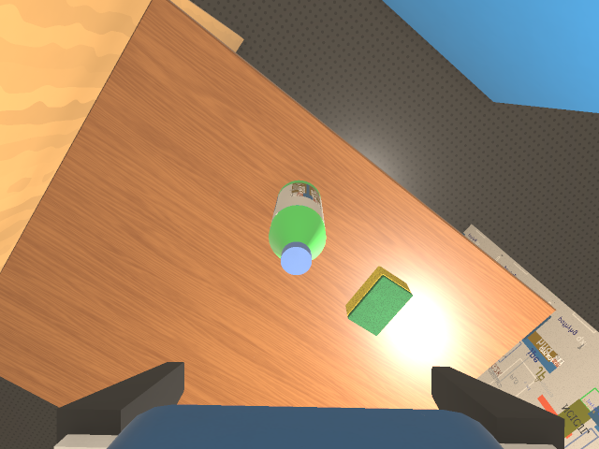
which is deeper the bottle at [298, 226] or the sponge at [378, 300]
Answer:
the sponge
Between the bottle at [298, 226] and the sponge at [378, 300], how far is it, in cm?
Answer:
around 23.3 cm
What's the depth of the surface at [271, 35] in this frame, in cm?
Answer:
around 123.5 cm
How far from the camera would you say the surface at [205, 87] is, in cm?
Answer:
around 51.0 cm
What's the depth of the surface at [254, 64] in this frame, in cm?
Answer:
around 126.5 cm
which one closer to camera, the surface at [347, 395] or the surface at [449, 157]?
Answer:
the surface at [347, 395]
